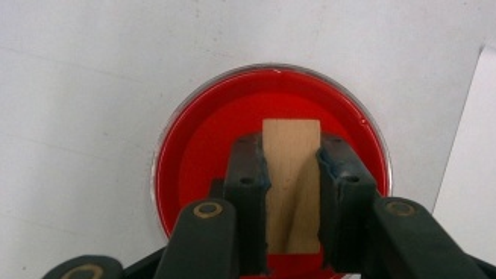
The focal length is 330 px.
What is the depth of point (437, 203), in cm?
12.1
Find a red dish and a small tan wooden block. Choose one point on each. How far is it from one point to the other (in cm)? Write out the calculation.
Red dish: at (260, 93), depth ≈ 10.6 cm
Small tan wooden block: at (290, 134), depth ≈ 9.3 cm
Offset across the image ≈ 1.8 cm
Depth offset = 10.6 − 9.3 = 1.3 cm
Straight-line distance = √(offset across the image² + depth offset²) = √(1.8² + 1.3²) = 2.2 cm
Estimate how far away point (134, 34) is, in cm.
11.8
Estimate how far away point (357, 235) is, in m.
0.081
